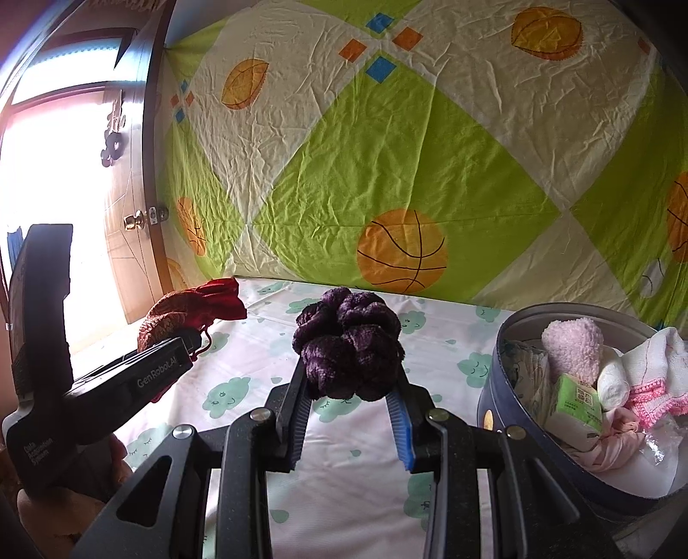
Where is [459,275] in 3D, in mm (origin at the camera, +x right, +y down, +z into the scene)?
(174, -32, 383)

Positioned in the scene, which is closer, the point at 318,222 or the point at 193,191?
the point at 318,222

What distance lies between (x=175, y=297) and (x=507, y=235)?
0.397 m

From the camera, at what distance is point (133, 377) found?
0.083 m

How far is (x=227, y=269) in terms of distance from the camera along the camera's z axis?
0.618 metres

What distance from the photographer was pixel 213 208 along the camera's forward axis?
0.545 metres

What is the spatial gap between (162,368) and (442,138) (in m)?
0.382

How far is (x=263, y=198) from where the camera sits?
1.532 feet

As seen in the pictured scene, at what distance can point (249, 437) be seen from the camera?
0.208ft

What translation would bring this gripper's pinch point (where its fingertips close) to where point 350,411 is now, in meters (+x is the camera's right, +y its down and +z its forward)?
(0.002, 0.067, 0.093)

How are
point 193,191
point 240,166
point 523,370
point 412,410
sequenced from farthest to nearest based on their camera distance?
point 193,191 > point 240,166 > point 523,370 > point 412,410

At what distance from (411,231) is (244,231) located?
13.91 inches

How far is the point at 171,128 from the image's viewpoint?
1.687ft

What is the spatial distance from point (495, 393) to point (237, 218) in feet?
1.819

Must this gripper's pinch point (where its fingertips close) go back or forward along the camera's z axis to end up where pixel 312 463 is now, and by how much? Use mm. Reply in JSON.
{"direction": "forward", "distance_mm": 41}

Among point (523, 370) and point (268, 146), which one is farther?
point (268, 146)

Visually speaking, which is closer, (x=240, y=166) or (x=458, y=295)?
(x=458, y=295)

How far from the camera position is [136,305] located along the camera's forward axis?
902 mm

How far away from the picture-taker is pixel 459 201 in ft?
1.056

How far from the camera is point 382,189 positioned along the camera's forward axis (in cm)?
36.3

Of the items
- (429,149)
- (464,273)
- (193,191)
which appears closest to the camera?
(429,149)

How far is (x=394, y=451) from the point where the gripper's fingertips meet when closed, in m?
0.102

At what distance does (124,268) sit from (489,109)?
1.314m

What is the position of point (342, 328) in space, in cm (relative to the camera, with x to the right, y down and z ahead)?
(-0.2, 1.4, 11.3)

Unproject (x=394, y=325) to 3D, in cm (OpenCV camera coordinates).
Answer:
(2.1, 1.3, 11.3)

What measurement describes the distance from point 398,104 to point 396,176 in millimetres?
112

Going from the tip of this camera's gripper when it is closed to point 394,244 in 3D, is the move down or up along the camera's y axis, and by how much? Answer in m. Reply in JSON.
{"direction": "up", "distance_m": 0.115}
